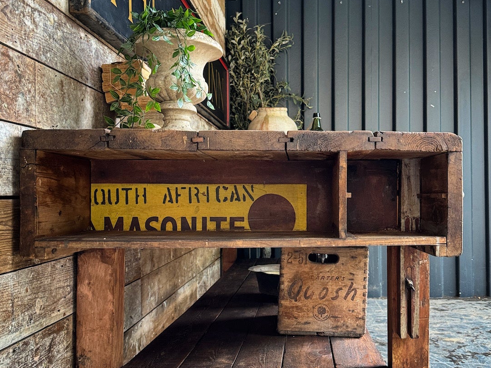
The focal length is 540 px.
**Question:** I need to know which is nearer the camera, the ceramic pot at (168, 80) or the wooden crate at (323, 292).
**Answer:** The ceramic pot

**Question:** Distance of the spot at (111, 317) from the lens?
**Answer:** 136.8 cm

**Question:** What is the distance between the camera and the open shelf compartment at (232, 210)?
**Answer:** 138.2 cm

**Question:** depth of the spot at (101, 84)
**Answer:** 150.8 cm

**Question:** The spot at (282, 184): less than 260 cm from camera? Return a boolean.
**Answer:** True

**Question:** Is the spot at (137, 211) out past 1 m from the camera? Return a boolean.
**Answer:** True

